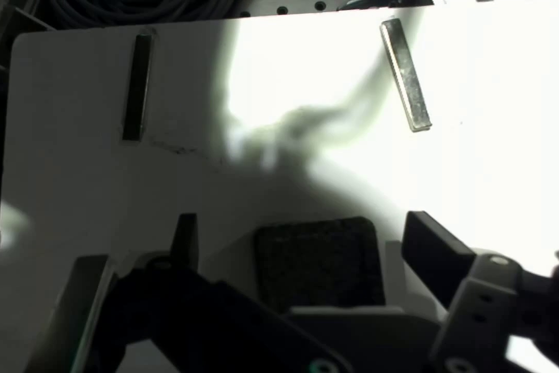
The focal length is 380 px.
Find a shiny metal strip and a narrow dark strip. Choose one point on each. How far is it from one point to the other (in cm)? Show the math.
Shiny metal strip: at (405, 75), depth ~ 19.4 cm
Narrow dark strip: at (137, 88), depth ~ 20.4 cm
Offset across the image ~ 13.9 cm
Depth offset = 20.4 - 19.4 = 1.0 cm
Total distance = sqrt(offset across the image**2 + depth offset**2) = sqrt(13.9**2 + 1.0**2) = 13.9 cm
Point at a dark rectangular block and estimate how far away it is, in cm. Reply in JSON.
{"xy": [318, 258], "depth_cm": 16.6}
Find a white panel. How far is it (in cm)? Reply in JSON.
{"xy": [70, 196], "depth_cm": 19.6}
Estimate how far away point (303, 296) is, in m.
0.163
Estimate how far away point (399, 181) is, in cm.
18.4
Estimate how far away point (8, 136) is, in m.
0.206
